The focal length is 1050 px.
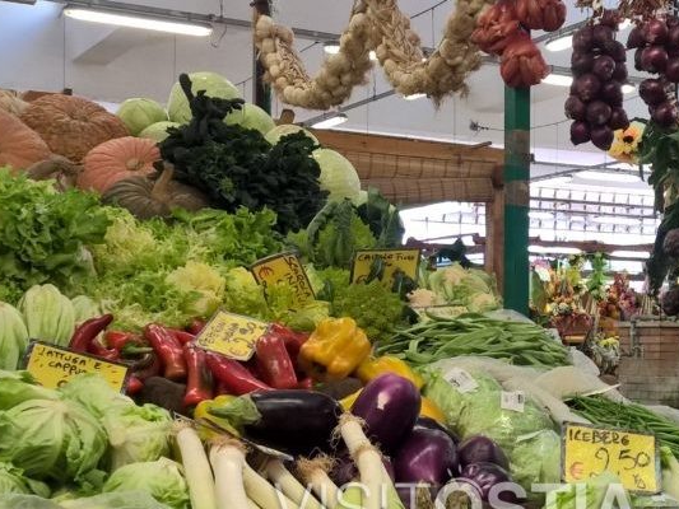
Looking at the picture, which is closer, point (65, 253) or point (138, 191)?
point (65, 253)

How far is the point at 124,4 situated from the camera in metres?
13.0

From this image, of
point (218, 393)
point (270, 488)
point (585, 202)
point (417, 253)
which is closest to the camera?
point (270, 488)

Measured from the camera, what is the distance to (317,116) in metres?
18.8

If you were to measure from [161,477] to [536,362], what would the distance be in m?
1.39

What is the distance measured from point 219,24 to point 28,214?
38.6ft

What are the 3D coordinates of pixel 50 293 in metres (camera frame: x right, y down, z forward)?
(-0.69, 0.09, 2.61)

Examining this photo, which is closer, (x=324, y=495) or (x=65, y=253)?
(x=324, y=495)

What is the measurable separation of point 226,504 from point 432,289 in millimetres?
2187

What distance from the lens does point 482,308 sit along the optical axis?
11.6ft

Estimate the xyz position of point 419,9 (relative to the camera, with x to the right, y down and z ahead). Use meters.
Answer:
(1.12, -3.44, 14.74)

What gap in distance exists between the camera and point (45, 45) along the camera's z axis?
16.1 metres

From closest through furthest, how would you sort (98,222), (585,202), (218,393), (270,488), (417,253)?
1. (270,488)
2. (218,393)
3. (98,222)
4. (417,253)
5. (585,202)

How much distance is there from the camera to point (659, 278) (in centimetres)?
452

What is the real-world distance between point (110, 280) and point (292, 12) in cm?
1195

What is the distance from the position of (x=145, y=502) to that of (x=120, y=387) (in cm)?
58

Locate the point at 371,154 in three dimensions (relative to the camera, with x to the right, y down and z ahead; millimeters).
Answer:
(144, -451, 4763)

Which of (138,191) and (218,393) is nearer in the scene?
(218,393)

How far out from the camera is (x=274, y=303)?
2900mm

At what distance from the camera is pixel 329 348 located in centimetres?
250

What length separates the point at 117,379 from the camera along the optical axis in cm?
226

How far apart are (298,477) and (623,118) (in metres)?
2.77

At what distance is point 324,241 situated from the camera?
3.47 meters
